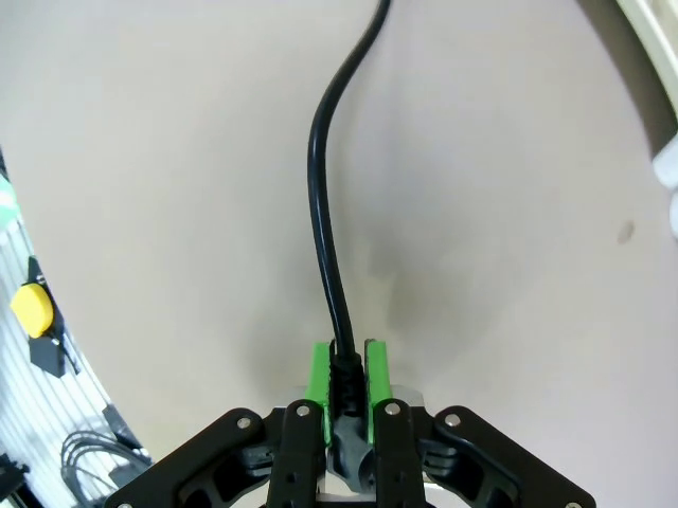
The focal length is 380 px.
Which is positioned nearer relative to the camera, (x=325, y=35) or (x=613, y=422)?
(x=325, y=35)

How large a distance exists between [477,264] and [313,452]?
14.4 cm

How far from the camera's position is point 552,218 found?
189mm

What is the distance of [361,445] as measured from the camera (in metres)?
0.127

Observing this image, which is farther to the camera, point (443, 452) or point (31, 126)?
point (31, 126)

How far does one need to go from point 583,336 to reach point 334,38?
0.224 meters

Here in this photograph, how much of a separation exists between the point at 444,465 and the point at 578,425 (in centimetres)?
18.2

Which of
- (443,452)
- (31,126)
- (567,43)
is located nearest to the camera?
(443,452)

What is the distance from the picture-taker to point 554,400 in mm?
205

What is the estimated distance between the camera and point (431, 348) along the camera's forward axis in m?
0.205

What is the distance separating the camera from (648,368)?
197mm

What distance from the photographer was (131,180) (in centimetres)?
20.3

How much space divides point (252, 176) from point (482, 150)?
12.3 cm

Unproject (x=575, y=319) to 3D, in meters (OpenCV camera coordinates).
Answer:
(0.140, 0.034, 0.196)

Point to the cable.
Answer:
(323, 180)

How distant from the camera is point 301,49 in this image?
185 mm

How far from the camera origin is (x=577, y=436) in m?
0.208

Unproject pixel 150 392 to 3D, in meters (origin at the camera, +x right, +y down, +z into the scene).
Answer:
(-0.125, 0.086, 0.223)
